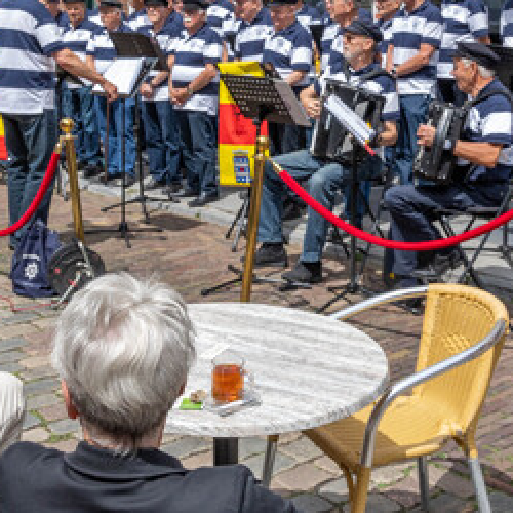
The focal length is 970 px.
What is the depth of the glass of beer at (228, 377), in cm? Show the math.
Edges: (226, 349), (226, 404)
Real size ≈ 16.6 cm
Size in pixels = 404 - 349 = 55 px
Depth = focal length · real size / size in pixels = 970 · 16.6 / 55 = 292.8 cm
